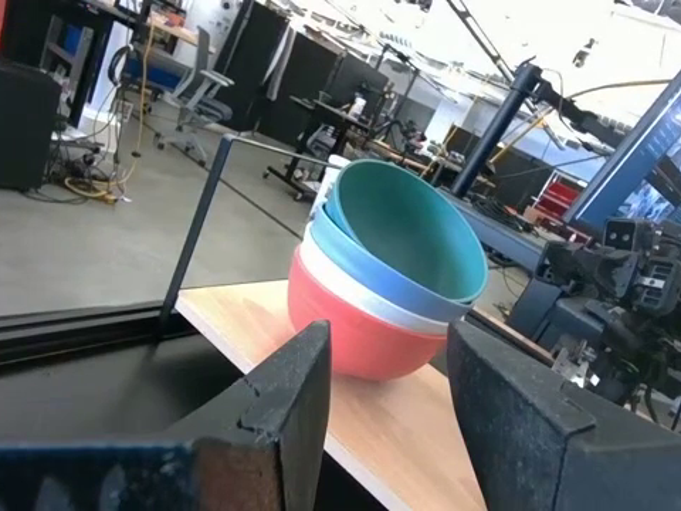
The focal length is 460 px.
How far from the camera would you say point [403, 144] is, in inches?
213.4 inches

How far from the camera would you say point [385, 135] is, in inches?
216.1 inches

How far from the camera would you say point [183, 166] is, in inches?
177.6 inches

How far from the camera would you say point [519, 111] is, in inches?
54.1 inches

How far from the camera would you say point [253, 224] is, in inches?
156.7 inches

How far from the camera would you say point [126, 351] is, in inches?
14.2 inches

